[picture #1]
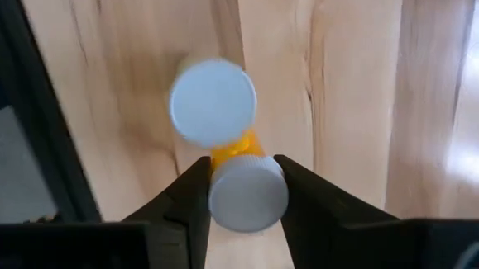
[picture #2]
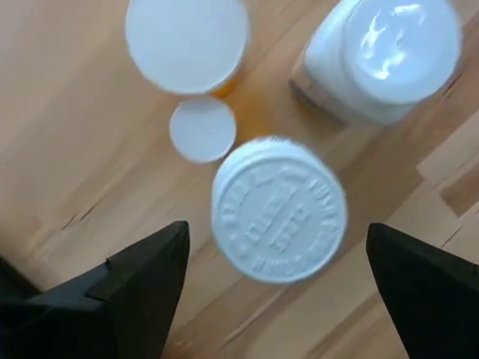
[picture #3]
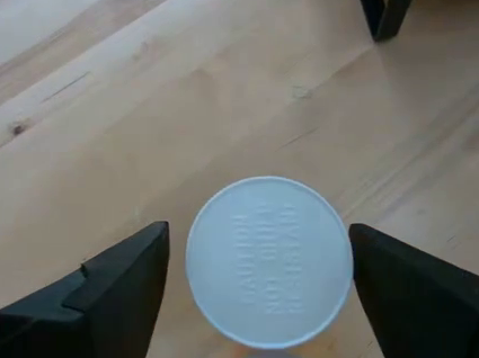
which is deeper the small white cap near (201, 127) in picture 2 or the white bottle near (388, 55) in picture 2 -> The small white cap
